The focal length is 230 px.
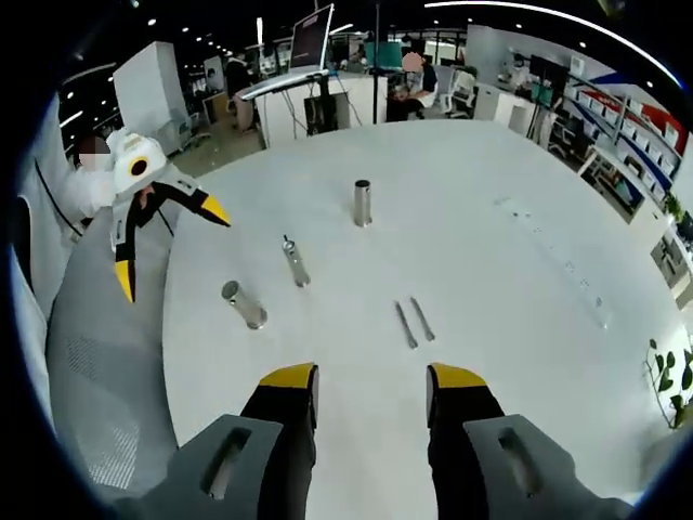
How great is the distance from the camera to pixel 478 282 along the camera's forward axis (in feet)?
0.836

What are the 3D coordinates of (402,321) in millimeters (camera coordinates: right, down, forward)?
(42, 58, 229)

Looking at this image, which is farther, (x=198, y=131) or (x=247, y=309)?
(x=198, y=131)

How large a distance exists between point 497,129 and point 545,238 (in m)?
0.658

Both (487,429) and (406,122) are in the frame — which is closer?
(487,429)

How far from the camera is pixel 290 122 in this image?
1330 millimetres

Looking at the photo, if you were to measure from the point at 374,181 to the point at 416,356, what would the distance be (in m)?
0.302

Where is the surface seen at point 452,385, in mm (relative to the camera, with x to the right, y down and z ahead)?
(39, 52, 83)

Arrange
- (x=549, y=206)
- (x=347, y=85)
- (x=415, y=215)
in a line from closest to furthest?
(x=415, y=215), (x=549, y=206), (x=347, y=85)

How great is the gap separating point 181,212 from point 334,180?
340 mm

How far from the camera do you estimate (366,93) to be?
163.0cm

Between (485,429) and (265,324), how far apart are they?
0.746ft

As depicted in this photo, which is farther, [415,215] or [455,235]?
[415,215]

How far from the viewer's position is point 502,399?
0.548 ft

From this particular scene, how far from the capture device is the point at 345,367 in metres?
0.200

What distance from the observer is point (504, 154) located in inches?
20.00

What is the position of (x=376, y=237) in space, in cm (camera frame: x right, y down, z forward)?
(1.9, -3.5, 30.2)

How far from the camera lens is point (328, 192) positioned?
371 millimetres

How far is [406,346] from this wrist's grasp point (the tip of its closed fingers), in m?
0.097

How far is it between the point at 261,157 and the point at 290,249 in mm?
416

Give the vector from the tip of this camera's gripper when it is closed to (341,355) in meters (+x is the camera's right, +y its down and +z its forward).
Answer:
(-0.023, 0.026, 0.082)

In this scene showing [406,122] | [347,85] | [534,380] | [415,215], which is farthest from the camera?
[347,85]

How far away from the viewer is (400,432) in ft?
0.523

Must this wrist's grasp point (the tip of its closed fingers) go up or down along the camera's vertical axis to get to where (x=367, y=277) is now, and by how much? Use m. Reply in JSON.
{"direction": "up", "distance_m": 0.046}

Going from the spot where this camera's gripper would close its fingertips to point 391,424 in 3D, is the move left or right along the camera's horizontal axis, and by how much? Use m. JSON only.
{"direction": "right", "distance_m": 0.022}

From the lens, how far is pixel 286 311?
23.7 cm

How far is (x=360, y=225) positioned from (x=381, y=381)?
8.10 inches
